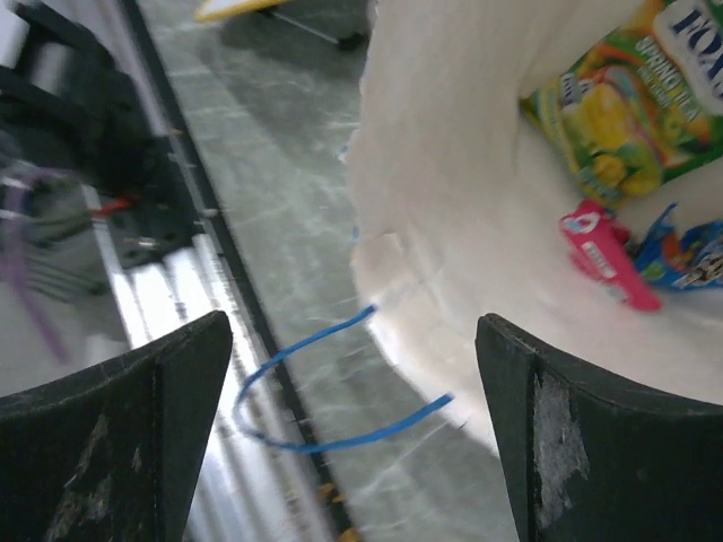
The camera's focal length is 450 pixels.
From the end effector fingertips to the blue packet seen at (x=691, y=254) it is 29.9 cm.
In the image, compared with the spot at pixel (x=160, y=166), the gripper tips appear lower.
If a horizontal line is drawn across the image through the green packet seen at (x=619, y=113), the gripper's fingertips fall below it.
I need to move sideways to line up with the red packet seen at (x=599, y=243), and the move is 17.2 cm to the right.
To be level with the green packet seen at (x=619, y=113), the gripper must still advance 23.7 cm.
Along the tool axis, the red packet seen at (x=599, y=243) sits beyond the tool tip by 14.0 cm.
